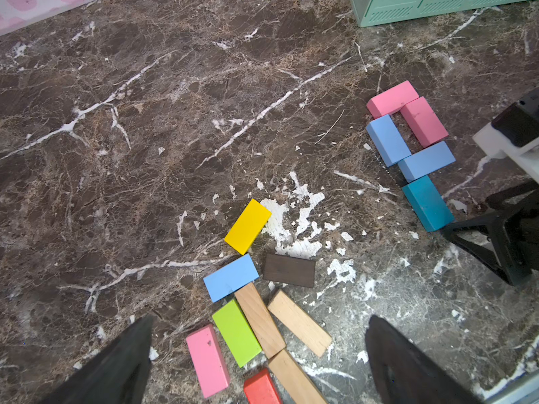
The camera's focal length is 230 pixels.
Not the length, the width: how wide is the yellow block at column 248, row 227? 31 millimetres
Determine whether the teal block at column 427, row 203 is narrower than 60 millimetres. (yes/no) yes
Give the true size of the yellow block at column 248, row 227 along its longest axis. 60 millimetres
